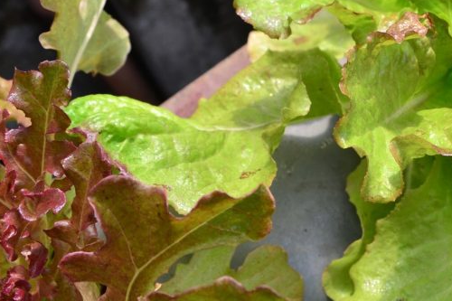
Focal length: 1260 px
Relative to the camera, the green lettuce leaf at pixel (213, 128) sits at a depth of 58.6 cm.
